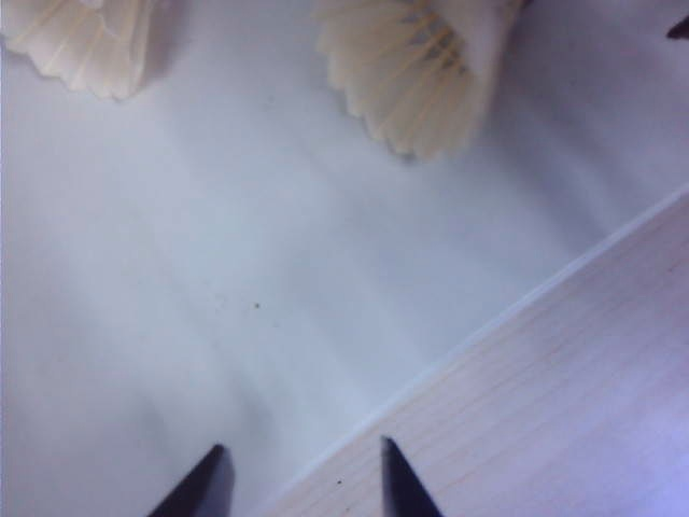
Would the hand remain short of the shuttlecock at pixel (89,43) following a 0.3m forward move along its axis? No.
Up or down in my own frame, to aim at the shuttlecock at pixel (89,43)? It's up.
Please say whether the shuttlecock at pixel (89,43) lies to the right of the robot's hand. No.
